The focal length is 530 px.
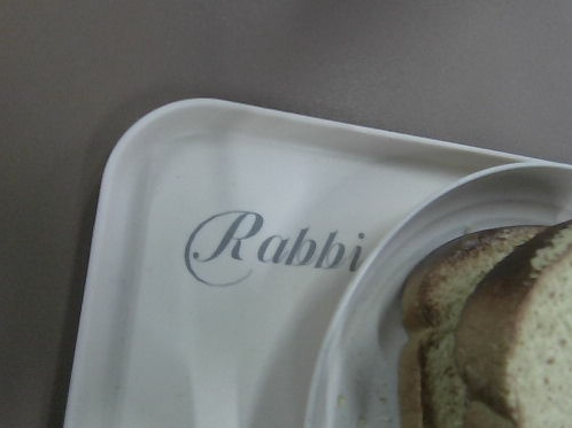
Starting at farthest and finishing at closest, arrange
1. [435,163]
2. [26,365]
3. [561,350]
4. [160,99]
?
1. [435,163]
2. [160,99]
3. [26,365]
4. [561,350]

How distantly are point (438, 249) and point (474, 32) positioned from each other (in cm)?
10.6

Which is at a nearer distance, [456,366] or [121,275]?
[456,366]

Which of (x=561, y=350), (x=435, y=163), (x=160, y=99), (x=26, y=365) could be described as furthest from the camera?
(x=435, y=163)

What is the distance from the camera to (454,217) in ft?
0.703

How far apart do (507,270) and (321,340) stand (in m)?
0.072

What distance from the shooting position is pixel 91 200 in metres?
0.181

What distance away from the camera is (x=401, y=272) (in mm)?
204

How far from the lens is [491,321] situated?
14.7cm

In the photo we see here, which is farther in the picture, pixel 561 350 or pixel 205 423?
pixel 205 423

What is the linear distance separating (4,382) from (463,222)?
173mm

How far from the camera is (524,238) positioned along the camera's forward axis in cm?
17.5

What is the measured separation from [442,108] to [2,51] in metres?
0.170

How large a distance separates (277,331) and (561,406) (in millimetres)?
91

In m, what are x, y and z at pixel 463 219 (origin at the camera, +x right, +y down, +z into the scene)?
(0.072, 0.002, 0.215)

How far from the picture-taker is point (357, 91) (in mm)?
216

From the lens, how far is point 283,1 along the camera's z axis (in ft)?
0.698

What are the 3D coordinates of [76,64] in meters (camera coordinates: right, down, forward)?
(-0.073, -0.052, 0.186)

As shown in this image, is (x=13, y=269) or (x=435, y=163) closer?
(x=13, y=269)

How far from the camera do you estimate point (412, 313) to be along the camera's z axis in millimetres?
186

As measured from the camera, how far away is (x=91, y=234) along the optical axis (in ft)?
0.587

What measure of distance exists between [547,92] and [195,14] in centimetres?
16.2

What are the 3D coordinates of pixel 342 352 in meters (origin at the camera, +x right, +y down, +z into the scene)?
(0.021, 0.050, 0.194)
